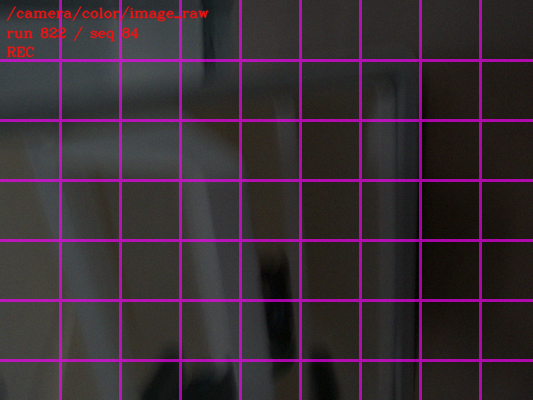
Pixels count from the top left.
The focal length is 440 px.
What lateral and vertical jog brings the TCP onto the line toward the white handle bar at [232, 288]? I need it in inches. 0.0 left / 1.9 up
